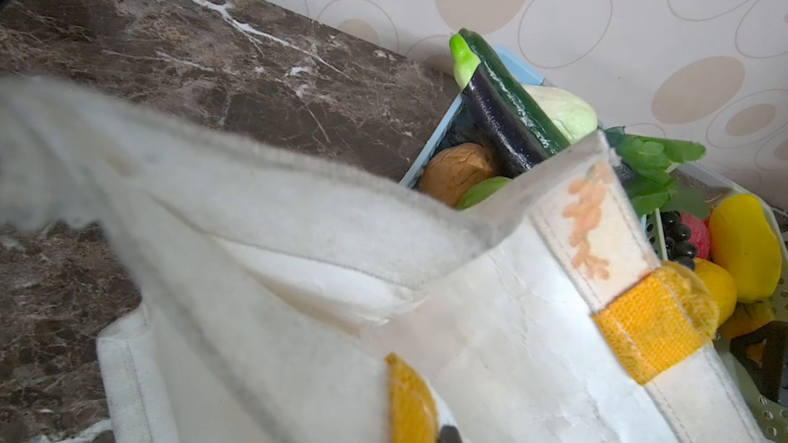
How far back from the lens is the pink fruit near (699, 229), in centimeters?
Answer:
41.9 centimeters.
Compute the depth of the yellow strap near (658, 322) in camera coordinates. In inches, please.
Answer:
5.8 inches.
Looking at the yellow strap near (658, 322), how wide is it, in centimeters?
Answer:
4.3 centimeters.
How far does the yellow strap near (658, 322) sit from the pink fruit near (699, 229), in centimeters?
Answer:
35.7 centimeters.
